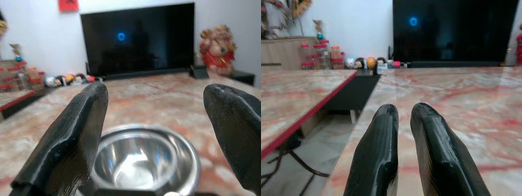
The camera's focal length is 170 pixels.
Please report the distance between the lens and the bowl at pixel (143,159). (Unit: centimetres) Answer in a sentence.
The depth of the bowl at pixel (143,159) is 26.0 cm.
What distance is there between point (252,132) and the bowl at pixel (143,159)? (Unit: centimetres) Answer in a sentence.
Point (252,132) and the bowl at pixel (143,159) are 21.9 cm apart.
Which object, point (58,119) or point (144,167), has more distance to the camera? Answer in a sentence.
Looking at point (58,119) and point (144,167), the one further back is point (144,167).
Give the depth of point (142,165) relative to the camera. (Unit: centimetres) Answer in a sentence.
Point (142,165) is at a depth of 25.1 cm.
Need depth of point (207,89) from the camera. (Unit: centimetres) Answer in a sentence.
Point (207,89) lies at roughly 10.0 cm from the camera.
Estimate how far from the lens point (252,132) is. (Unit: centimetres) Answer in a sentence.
The photo places point (252,132) at a depth of 6.0 cm.
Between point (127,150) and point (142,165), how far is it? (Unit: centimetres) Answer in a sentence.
Between point (142,165) and point (127,150), the distance is 3.6 cm.
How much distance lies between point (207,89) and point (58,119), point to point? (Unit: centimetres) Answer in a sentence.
As the crow flies, point (207,89) to point (58,119) is 8.5 cm.
